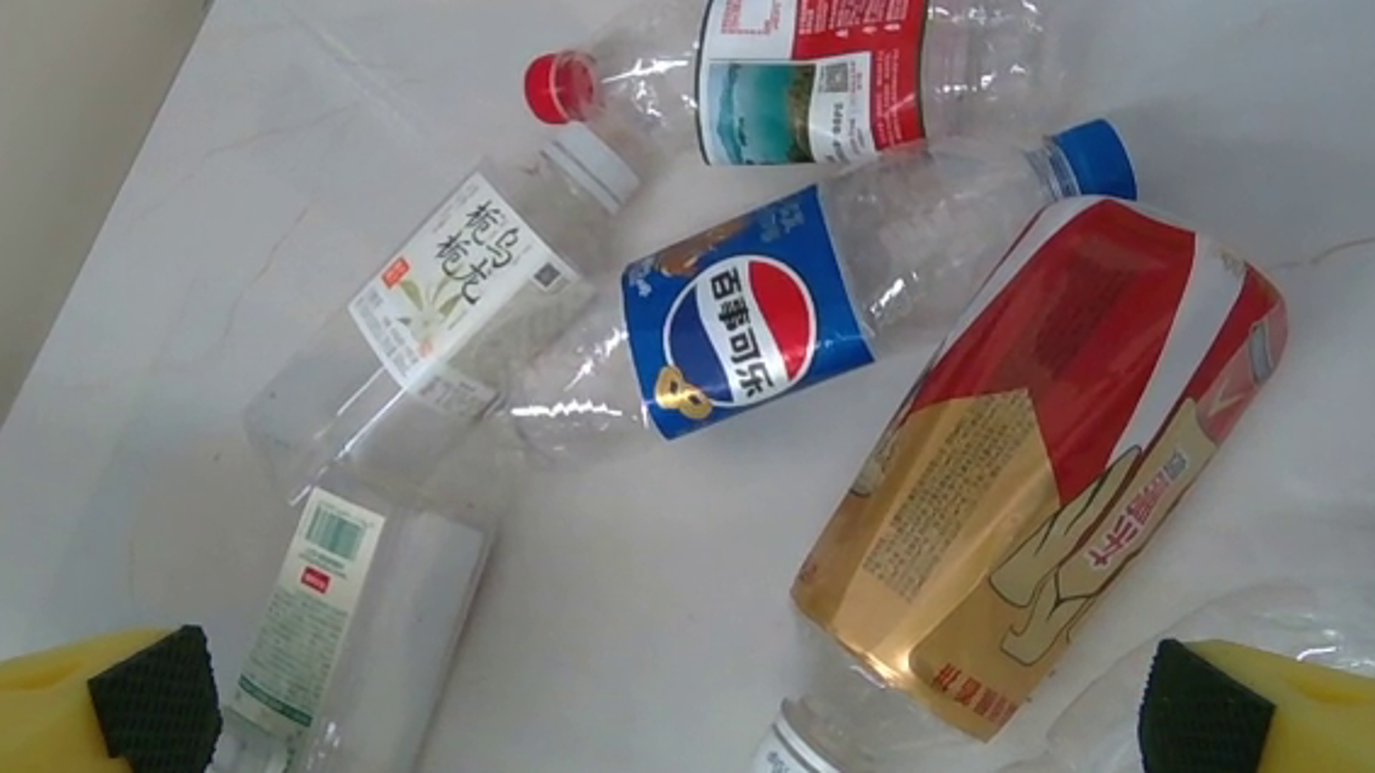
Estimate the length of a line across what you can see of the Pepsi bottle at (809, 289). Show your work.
True size ~ 21.9 cm
Endpoints: (504, 409), (1128, 165)
Size in the image = sqrt((1128 - 504)**2 + (409 - 165)**2) = 670 px
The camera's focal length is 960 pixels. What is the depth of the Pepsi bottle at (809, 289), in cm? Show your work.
Distance = focal length * true size / size in the image = 960 * 21.9 / 670 = 31.4 cm
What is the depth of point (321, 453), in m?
0.40
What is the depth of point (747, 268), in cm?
32.0
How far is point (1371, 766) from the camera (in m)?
0.07
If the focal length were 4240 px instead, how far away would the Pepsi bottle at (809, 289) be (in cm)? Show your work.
Distance = focal length * true size / size in the image = 4240 * 21.9 / 670 = 138.6 cm
